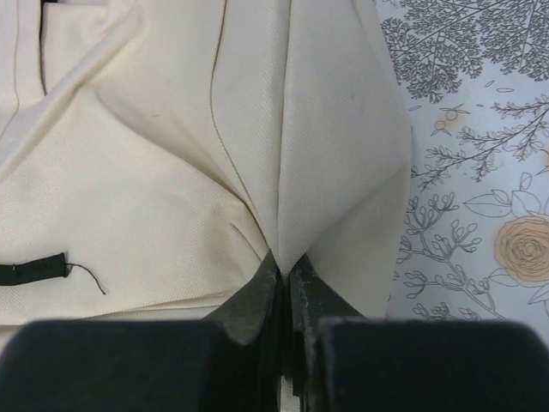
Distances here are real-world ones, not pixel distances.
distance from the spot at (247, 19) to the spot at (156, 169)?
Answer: 79 mm
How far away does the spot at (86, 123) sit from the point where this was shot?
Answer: 197 mm
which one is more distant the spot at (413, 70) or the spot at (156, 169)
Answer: the spot at (413, 70)
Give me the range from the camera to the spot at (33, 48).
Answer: 229 mm
